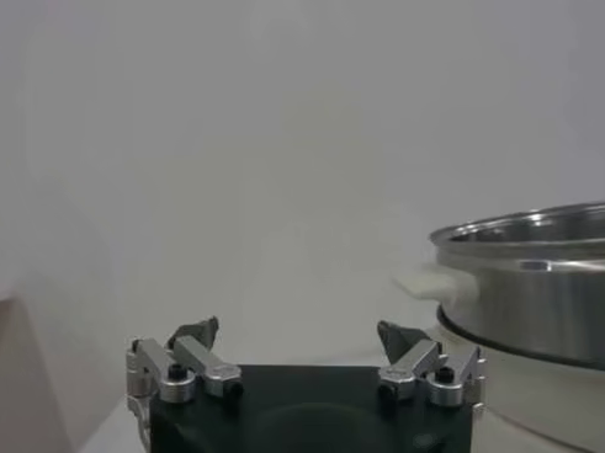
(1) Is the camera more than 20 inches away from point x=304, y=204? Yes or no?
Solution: yes
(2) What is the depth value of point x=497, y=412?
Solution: about 11.8 inches
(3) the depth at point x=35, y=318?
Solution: about 25.3 inches
